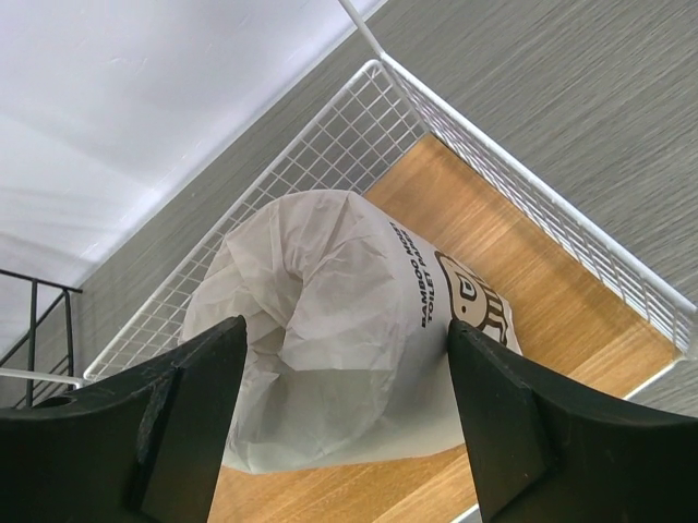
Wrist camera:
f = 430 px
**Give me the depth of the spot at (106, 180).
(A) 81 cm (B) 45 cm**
B

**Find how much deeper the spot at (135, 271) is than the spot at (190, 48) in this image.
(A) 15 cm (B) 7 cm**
B

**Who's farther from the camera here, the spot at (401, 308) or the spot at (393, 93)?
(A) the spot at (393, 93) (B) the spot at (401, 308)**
A

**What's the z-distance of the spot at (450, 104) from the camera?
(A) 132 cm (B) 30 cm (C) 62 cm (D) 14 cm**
B

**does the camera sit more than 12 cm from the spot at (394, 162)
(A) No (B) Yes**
B

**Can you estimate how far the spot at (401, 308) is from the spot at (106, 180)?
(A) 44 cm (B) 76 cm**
A

